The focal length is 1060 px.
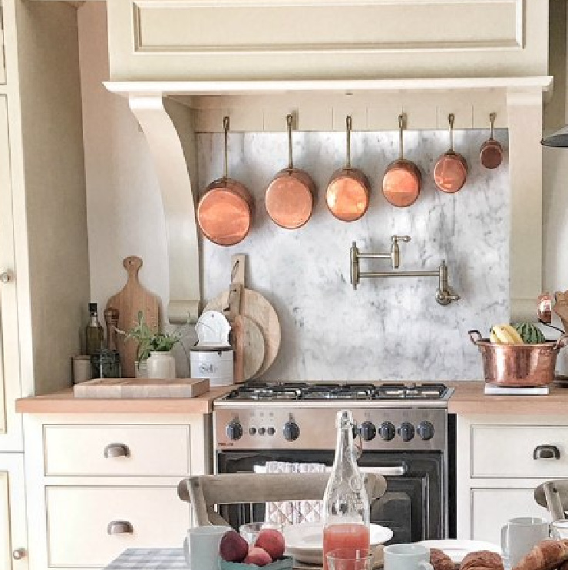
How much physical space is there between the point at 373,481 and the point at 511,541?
507 mm

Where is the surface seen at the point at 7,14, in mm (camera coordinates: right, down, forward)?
(-867, -848, 3342)

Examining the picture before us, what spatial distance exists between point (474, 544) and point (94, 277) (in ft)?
7.30

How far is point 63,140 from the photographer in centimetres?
373

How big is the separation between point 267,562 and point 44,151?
2.13m

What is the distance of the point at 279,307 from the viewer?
3.88m

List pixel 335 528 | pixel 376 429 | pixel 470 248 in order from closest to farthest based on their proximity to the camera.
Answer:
pixel 335 528 → pixel 376 429 → pixel 470 248

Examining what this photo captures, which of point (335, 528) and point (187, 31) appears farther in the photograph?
point (187, 31)

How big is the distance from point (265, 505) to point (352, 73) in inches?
52.7

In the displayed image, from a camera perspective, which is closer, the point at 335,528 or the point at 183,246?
the point at 335,528

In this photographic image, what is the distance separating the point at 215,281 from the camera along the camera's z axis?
12.8ft

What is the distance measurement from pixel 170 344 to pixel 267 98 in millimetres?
947

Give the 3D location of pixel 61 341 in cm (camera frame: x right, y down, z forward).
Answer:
(-77, 19, 365)

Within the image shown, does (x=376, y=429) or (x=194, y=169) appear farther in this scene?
(x=194, y=169)

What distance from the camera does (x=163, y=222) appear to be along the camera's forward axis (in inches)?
154

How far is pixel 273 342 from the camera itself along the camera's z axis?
3829mm

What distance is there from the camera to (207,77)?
330 cm

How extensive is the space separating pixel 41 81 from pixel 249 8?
2.48 feet

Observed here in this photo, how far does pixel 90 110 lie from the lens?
12.9ft

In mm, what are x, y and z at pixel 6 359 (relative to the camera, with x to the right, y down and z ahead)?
(-891, 239, 3386)

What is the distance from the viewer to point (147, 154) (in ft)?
12.9

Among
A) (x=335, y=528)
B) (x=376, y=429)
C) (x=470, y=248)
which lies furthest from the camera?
(x=470, y=248)

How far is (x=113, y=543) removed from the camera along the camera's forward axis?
328 centimetres
